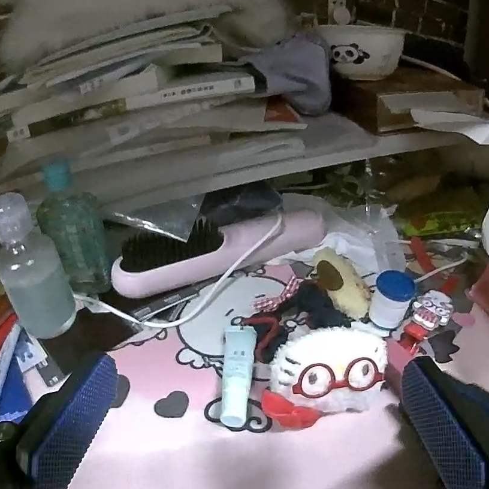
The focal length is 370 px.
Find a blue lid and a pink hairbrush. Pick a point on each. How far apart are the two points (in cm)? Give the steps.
Blue lid: pixel (397, 286), depth ≈ 25.4 cm
Pink hairbrush: pixel (153, 264), depth ≈ 27.6 cm
Difference across the image ≈ 18.2 cm
Depth difference = 27.6 − 25.4 = 2.2 cm
Distance = √(difference across the image² + depth difference²) = √(18.2² + 2.2²) = 18.3 cm
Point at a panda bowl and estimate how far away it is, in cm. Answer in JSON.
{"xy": [360, 50], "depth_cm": 34.1}
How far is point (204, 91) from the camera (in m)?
0.32
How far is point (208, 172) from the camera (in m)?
0.31
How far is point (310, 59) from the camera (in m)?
0.35
